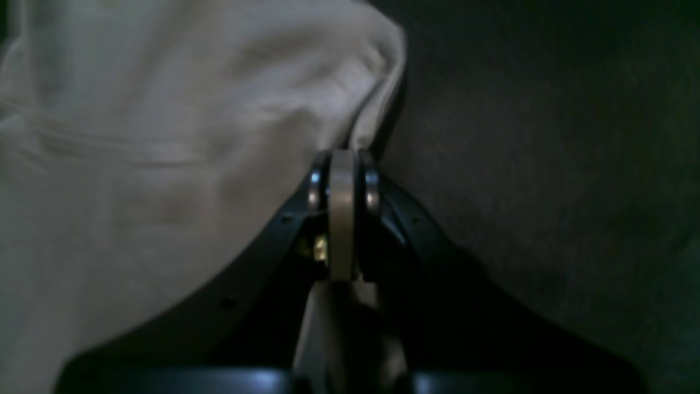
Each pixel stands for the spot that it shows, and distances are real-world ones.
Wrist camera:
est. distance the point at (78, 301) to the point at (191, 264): 7 cm
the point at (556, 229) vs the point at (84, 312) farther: The point at (84, 312)
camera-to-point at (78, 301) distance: 15 cm
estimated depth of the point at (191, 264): 13 cm
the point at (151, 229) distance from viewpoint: 13 cm
